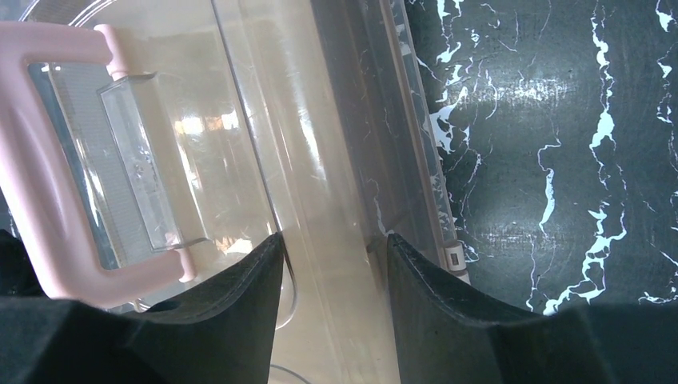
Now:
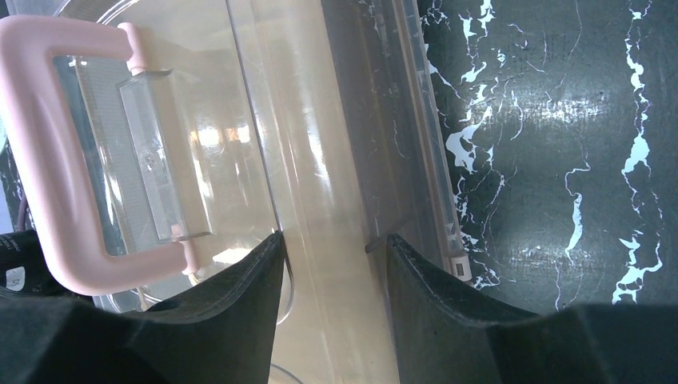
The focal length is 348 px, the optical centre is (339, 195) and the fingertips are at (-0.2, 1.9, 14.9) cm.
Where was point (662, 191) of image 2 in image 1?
[626, 164]
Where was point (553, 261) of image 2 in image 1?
[528, 235]
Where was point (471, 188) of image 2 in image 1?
[449, 168]
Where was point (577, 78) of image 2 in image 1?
[547, 57]
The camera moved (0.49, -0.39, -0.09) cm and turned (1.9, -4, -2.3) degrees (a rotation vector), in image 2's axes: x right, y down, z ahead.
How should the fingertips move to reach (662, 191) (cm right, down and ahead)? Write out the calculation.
Match in image 1: (626, 164)
Lens distortion: small
With the camera's turn undone = (626, 164) rotated by (-1.9, 4, 2.3) degrees = (670, 187)
Parallax in x = 670 - 662 = 8 px, too small to triangulate
Estimated depth: about 25.6 cm
Right of the camera: about 24.1 cm
Down from the camera: about -0.3 cm
From the fingertips = (right, down, depth) - fingertips = (24.1, -0.3, 25.6) - (-0.2, 1.9, 14.9) = (24.3, -2.2, 10.7) cm
Between the fingers? no
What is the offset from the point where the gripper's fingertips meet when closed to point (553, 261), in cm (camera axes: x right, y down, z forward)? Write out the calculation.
Match in image 1: (528, 235)
Lens distortion: small
With the camera's turn undone = (528, 235) rotated by (-1.9, 4, 2.3) degrees = (560, 257)
Parallax in x = 560 - 553 = 7 px, too small to triangulate
Estimated depth: about 29.4 cm
Right of the camera: about 18.3 cm
Down from the camera: about 5.6 cm
From the fingertips = (right, down, depth) - fingertips = (18.3, 5.6, 29.4) - (-0.2, 1.9, 14.9) = (18.5, 3.7, 14.5) cm
Between the fingers? no
